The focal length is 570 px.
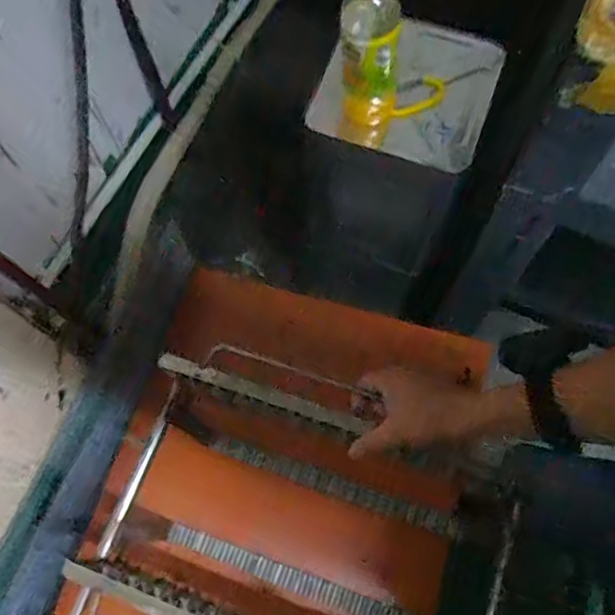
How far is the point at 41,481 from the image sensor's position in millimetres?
671

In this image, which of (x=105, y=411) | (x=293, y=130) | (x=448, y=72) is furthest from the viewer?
(x=293, y=130)

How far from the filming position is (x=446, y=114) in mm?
808

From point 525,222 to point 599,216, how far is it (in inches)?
3.45

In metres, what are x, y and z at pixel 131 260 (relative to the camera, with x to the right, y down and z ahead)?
(-0.390, -0.102, 1.254)

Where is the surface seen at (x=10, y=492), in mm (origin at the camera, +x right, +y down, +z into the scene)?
(-330, 206, 616)

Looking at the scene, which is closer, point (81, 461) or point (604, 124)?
point (604, 124)

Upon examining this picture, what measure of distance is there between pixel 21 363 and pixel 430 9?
2.307 feet

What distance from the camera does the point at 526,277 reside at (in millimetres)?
825

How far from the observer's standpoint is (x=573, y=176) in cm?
65.6

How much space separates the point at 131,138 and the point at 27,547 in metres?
0.872

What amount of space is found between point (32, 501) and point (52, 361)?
179mm

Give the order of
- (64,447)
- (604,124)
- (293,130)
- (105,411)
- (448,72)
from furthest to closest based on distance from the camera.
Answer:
(293,130), (448,72), (105,411), (64,447), (604,124)

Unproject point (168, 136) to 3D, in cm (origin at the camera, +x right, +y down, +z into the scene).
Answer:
(-32.4, -39.6, 133.7)

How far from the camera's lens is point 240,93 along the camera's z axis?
3.451 ft

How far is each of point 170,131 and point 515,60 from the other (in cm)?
94.0

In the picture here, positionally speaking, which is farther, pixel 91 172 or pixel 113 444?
pixel 91 172

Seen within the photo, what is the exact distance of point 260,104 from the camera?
105.6cm

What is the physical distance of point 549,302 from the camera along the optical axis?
0.836 m

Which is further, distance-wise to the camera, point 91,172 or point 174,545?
point 91,172

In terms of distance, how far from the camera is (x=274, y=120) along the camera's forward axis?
1.073 metres

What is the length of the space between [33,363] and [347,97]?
496 millimetres

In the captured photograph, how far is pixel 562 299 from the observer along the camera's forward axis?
82.5cm
